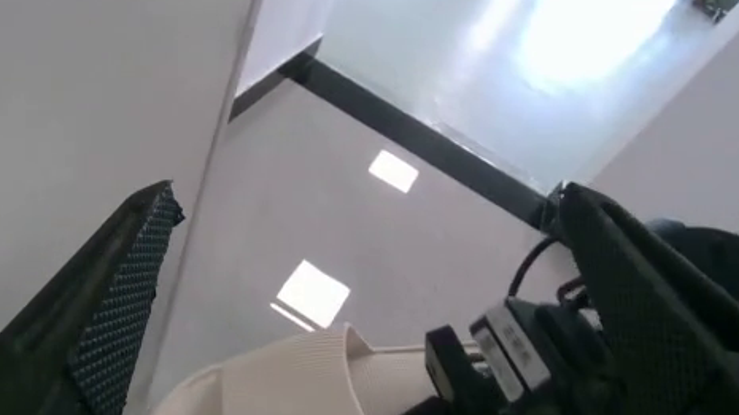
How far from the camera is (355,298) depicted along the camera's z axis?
1.050 m

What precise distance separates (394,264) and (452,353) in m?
0.872

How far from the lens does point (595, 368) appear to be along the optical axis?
0.215 m

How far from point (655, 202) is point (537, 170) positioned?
1.495 feet

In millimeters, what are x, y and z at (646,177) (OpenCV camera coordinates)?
(632, -69, 1247)

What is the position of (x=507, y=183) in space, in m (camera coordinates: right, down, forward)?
(0.399, -0.069, 1.558)

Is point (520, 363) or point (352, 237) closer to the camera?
point (520, 363)

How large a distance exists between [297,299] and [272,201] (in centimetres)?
24.5

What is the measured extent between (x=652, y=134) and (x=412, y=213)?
0.560 metres

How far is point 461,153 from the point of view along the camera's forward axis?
1.563 meters

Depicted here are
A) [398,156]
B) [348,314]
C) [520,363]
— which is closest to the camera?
[520,363]

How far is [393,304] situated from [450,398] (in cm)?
80.4

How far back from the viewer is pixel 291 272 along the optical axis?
1028 millimetres

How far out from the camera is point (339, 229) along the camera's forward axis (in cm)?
116.1

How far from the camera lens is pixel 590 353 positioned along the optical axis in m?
0.219

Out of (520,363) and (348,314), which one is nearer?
(520,363)

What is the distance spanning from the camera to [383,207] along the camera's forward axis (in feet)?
4.182

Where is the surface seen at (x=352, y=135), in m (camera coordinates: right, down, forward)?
(-0.051, -0.192, 1.411)

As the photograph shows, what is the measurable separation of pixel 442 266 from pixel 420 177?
0.295 metres

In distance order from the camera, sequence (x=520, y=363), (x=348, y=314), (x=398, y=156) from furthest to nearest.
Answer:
(x=398, y=156) → (x=348, y=314) → (x=520, y=363)

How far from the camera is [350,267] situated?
109.9 cm

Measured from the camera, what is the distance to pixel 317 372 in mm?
294
